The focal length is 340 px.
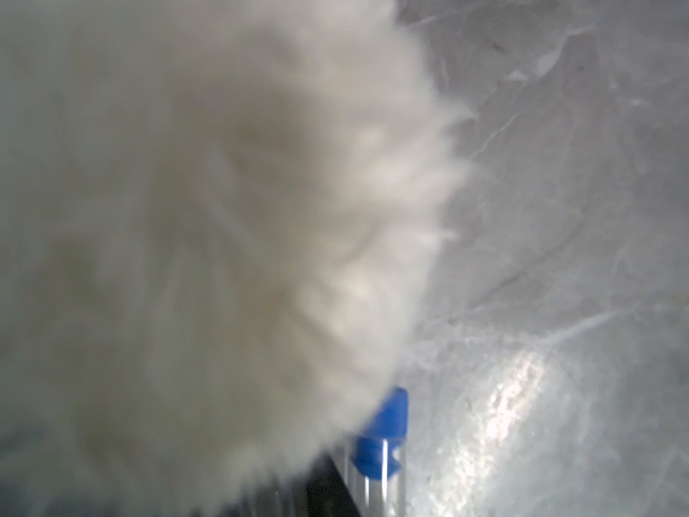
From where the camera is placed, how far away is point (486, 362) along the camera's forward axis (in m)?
0.104

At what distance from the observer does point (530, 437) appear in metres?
0.103

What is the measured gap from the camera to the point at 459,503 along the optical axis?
3.87 inches

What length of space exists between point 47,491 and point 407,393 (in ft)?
0.354

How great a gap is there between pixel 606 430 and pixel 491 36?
109mm

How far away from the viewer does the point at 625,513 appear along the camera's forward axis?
104 mm

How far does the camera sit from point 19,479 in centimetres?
8.3

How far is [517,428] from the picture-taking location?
0.103 m

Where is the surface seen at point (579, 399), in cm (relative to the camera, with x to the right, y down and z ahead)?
(6.1, 3.6, 10.6)

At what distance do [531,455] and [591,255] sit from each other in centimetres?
5.4

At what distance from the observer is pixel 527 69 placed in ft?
0.388

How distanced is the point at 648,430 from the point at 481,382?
42 millimetres

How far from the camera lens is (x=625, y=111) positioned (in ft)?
0.392

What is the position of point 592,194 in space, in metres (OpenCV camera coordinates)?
(0.068, -0.017, 0.115)

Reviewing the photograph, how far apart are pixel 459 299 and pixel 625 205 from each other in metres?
0.052

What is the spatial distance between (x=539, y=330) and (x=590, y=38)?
0.083 meters

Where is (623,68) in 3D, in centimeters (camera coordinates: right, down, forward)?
(7.9, -5.2, 12.1)

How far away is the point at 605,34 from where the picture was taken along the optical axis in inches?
4.81
